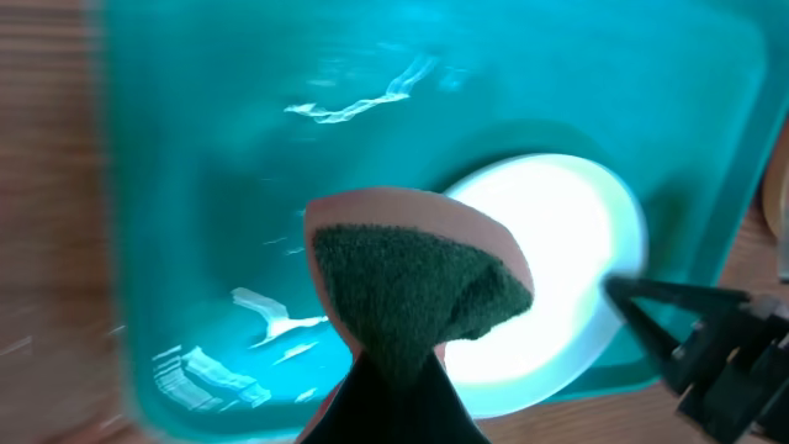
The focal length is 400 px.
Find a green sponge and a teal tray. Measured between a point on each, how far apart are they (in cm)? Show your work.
Green sponge: at (423, 291), depth: about 7.9 cm
Teal tray: at (639, 85), depth: about 25.6 cm
Offset across the image: about 18.3 cm
Depth offset = 25.6 - 7.9 = 17.7 cm
Distance = sqrt(offset across the image^2 + depth offset^2) = sqrt(18.3^2 + 17.7^2) = 25.5 cm
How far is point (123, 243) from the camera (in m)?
0.196
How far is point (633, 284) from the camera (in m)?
0.278
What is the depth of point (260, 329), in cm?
23.3
